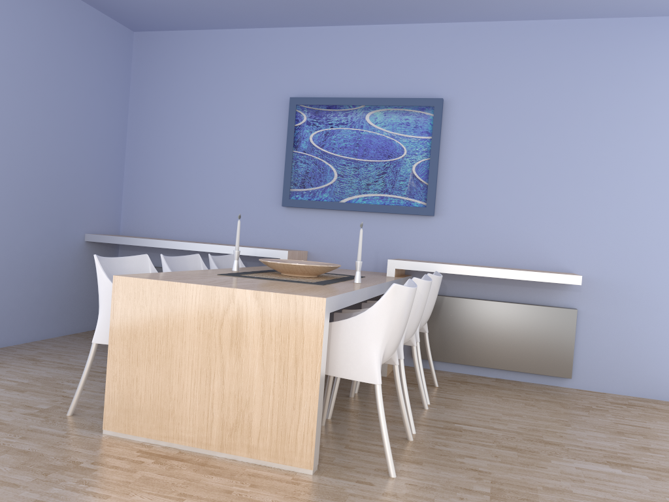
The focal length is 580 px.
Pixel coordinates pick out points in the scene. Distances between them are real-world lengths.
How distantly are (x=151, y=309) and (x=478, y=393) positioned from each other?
7.60ft

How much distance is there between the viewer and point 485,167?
14.5ft

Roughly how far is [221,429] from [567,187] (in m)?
3.09

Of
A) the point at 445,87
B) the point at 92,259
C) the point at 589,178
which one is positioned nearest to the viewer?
the point at 589,178

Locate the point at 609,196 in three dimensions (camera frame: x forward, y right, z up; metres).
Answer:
(4.18, 1.99, 0.39)

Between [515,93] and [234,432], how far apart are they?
3265mm

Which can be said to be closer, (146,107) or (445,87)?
(445,87)

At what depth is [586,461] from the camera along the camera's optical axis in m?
2.74

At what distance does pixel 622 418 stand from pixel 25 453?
3255 mm

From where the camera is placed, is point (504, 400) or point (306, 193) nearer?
point (504, 400)

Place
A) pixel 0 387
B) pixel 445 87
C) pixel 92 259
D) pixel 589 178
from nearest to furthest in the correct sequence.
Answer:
pixel 0 387 → pixel 589 178 → pixel 445 87 → pixel 92 259

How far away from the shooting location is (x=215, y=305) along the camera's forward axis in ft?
8.07

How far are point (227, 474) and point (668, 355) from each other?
330 centimetres

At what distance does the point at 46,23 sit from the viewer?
429 centimetres

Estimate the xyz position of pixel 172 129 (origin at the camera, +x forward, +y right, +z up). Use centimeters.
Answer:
(517, -145, 109)

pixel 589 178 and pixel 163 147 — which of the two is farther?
pixel 163 147

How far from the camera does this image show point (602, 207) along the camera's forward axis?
4189 millimetres

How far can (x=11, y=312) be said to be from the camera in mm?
4195

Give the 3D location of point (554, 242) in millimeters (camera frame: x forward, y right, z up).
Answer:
(4280, 1624, 65)

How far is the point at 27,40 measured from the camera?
4.14 meters

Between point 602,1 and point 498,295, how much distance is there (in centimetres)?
215

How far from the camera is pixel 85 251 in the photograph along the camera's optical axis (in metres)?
4.89

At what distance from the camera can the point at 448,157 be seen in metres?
4.49
